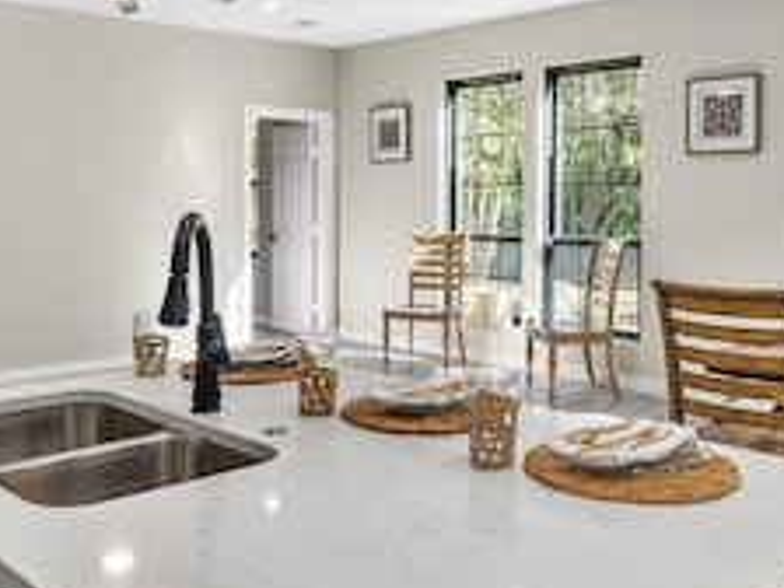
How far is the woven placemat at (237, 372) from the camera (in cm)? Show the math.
Edge pixels: (177, 374), (298, 374)
Actual size ≈ 25.5 cm
Size in the image = 298 - 177 = 121 px
Focal length ≈ 950 px
Depth = focal length × actual size / size in the image = 950 × 25.5 / 121 = 200.2 cm
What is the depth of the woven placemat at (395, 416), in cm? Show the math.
Edge pixels: (339, 412), (468, 423)
Actual size ≈ 22.6 cm
Size in the image = √((468 - 339)² + (423 - 412)²) = 129 px
Depth = focal length × actual size / size in the image = 950 × 22.6 / 129 = 166.4 cm
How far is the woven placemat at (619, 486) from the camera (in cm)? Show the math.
Edge pixels: (523, 472), (742, 481)
Actual size ≈ 30.4 cm
Size in the image = √((742 - 523)² + (481 - 472)²) = 219 px
Depth = focal length × actual size / size in the image = 950 × 30.4 / 219 = 131.9 cm
